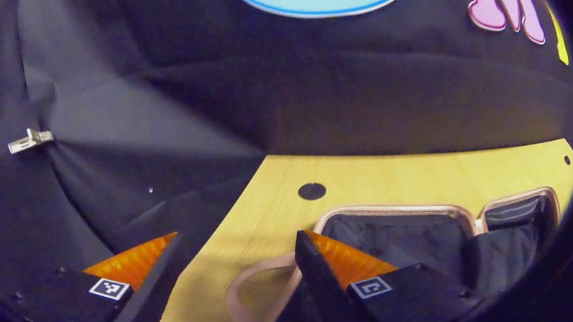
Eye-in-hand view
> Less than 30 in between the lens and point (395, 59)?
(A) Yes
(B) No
(A) Yes
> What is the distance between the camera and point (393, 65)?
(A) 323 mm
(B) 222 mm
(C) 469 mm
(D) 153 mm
(A) 323 mm
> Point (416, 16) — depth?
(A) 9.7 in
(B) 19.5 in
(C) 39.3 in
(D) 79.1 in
(A) 9.7 in
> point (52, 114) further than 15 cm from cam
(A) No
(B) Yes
(B) Yes
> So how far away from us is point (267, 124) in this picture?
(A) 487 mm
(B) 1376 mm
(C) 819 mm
(A) 487 mm
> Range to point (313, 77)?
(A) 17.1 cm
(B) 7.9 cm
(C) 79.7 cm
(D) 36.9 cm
(D) 36.9 cm
